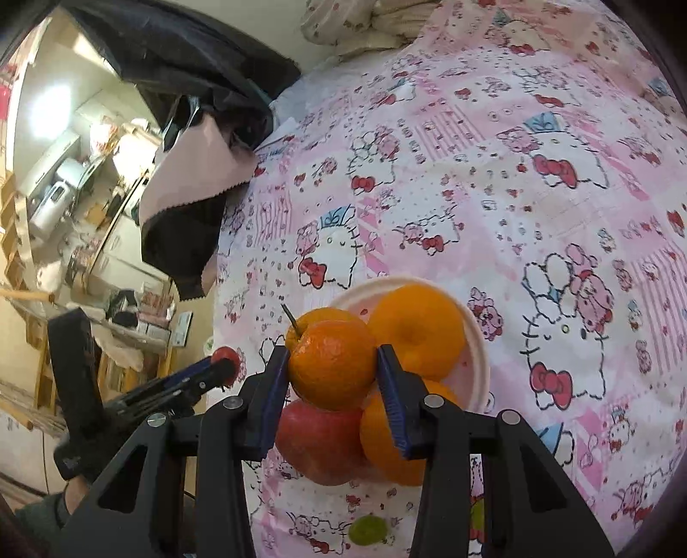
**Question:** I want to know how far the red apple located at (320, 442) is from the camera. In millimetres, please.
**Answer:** The depth is 158 mm.

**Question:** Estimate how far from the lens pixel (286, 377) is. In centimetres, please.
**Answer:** Estimated at 10.3 cm.

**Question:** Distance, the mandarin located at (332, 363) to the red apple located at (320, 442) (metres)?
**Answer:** About 0.098 m.

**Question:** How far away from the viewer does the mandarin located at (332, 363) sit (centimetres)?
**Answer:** Depth: 9.9 cm.

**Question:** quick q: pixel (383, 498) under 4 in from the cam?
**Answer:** no

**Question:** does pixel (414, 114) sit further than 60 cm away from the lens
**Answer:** no

